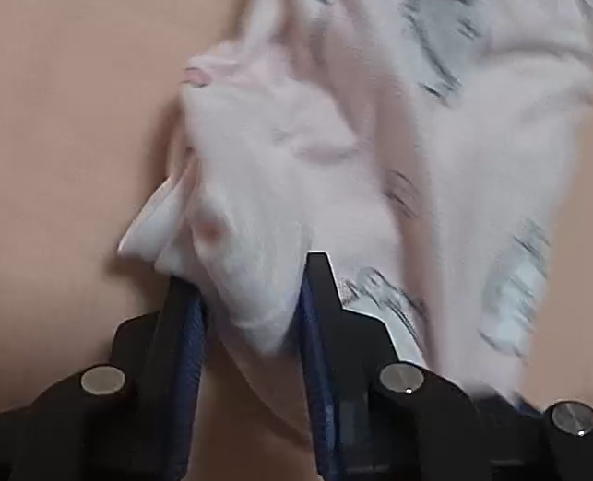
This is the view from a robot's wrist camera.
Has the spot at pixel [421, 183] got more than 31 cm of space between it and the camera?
no
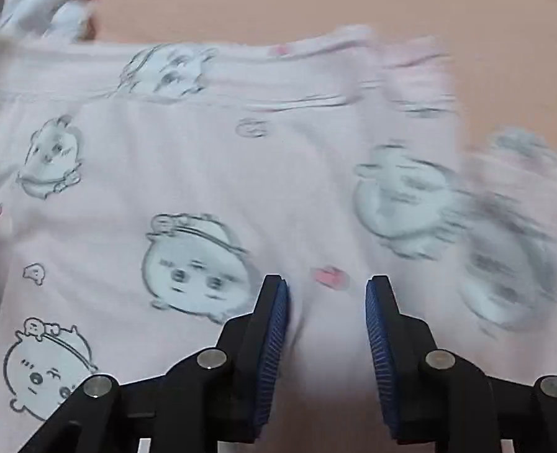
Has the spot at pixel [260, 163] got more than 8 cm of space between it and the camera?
yes
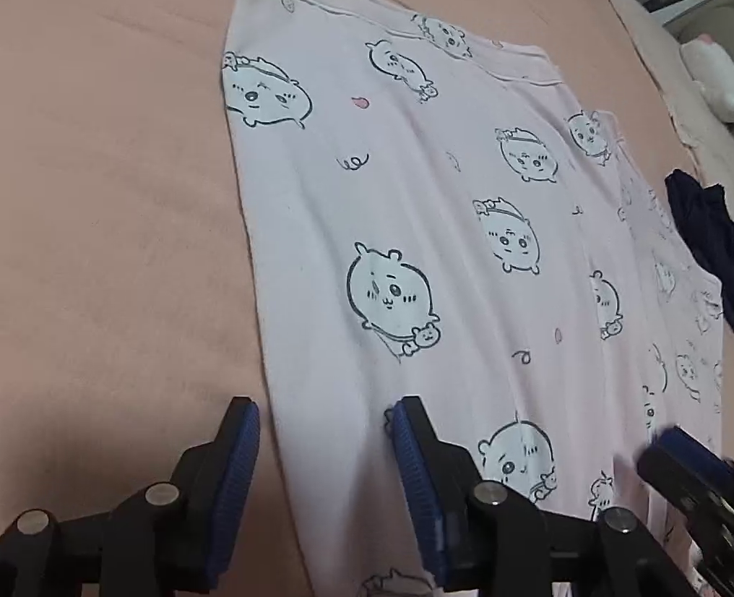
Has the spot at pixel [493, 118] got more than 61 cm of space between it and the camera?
no
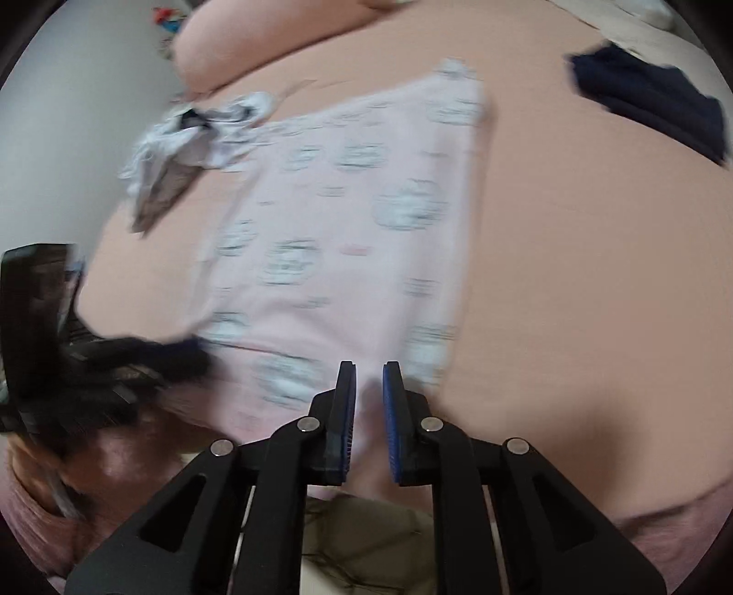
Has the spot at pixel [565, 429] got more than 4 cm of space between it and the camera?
yes
